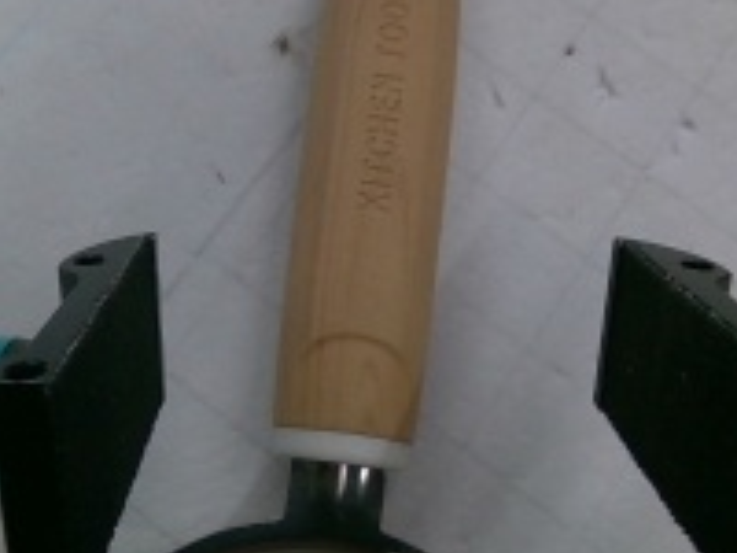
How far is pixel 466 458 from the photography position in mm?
132

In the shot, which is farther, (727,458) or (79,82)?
(79,82)

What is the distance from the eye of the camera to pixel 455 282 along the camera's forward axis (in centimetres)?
13.8

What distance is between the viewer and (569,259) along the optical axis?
14.1cm

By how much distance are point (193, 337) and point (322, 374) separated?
2.8cm

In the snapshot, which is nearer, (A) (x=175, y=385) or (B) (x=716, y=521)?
(B) (x=716, y=521)

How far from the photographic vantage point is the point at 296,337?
116 mm

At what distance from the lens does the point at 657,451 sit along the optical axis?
0.092m

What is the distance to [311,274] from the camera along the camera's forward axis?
0.117m

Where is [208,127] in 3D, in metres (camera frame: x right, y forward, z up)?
(-0.028, 0.137, 0.026)

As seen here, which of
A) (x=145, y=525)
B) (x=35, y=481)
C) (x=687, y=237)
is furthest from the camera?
(x=687, y=237)

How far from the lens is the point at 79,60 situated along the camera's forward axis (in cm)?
13.6

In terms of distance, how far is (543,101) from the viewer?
146 mm

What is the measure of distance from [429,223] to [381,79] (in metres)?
0.024

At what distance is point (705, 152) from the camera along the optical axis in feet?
0.485

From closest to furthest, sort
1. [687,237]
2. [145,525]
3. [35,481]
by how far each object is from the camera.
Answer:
[35,481] < [145,525] < [687,237]

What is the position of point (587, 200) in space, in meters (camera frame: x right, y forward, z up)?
(0.038, 0.143, 0.013)

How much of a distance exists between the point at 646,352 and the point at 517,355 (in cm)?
4.4

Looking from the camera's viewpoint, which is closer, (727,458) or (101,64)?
(727,458)

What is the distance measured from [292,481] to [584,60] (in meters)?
0.091

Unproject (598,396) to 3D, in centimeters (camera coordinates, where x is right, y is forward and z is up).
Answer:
(3.0, 10.8, -1.6)

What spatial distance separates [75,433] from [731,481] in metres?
0.060

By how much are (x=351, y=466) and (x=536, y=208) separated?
5.7cm
